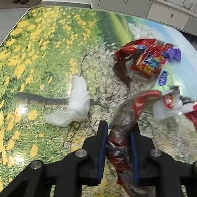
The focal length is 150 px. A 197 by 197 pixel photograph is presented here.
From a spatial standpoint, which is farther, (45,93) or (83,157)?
(45,93)

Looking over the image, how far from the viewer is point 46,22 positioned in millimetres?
346

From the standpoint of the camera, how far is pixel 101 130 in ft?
0.355

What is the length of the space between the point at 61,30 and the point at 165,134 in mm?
320

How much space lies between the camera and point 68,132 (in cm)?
18.2

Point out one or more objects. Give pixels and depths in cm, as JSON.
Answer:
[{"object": "crumpled foil wrapper", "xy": [121, 131], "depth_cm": 10.5}]

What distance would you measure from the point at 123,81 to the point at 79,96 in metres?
0.098

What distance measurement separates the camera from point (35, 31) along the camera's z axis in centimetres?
31.0

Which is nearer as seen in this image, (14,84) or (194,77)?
(14,84)

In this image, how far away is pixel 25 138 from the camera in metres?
0.166

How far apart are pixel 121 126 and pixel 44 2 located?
6.332 feet

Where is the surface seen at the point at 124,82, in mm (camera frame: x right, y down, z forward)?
(45, -27, 256)

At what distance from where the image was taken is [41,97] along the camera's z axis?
20.7 centimetres

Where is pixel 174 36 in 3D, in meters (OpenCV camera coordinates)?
(0.277, -0.228, 0.461)

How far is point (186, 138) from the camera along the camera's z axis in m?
0.204

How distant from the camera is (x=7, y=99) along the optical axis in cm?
19.1

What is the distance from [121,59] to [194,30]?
214.5cm

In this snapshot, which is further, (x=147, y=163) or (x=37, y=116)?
(x=37, y=116)
